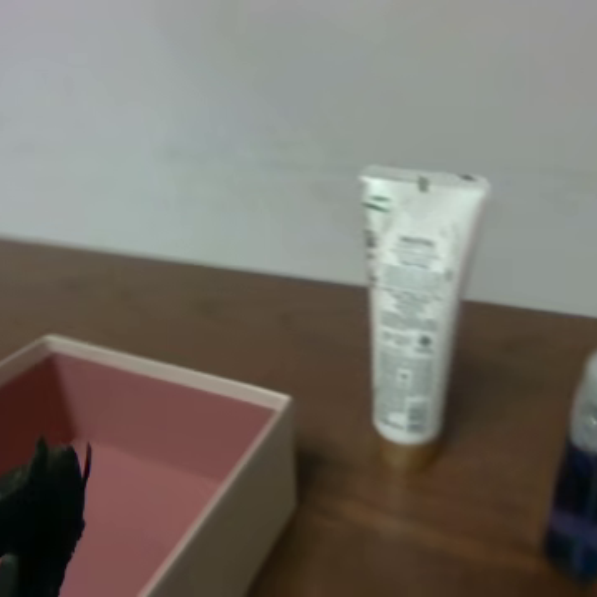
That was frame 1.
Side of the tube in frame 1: right.
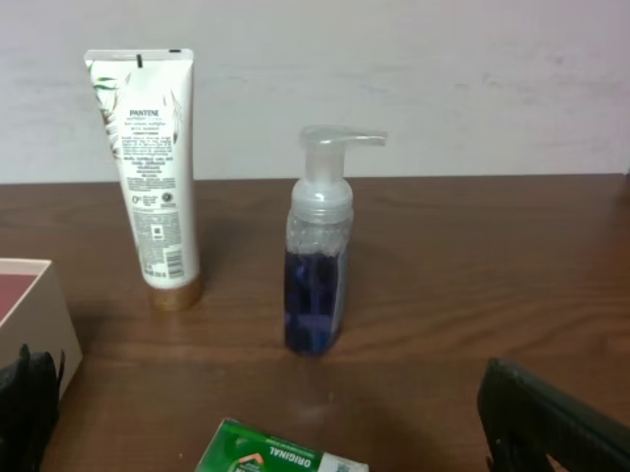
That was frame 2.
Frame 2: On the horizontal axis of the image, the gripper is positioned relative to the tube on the right.
